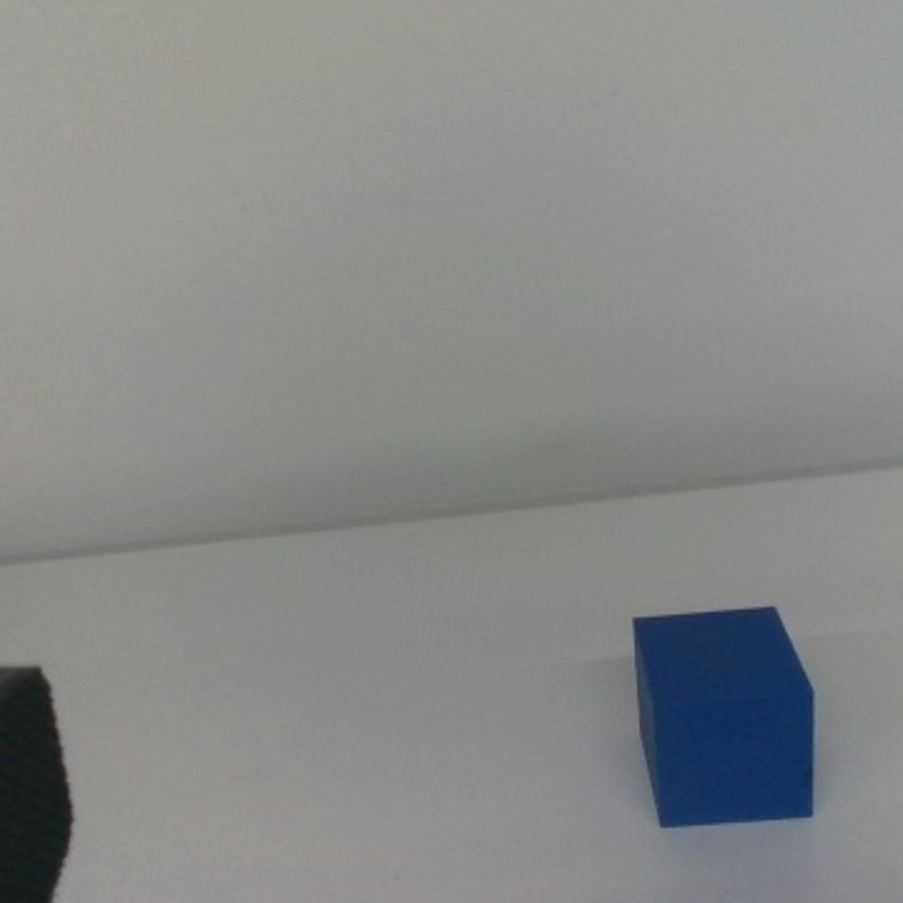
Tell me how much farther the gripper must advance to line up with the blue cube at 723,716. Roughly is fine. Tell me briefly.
Roughly 197 millimeters ahead of the tips.
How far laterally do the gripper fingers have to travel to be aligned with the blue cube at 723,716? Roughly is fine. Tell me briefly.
78 millimeters right, roughly.
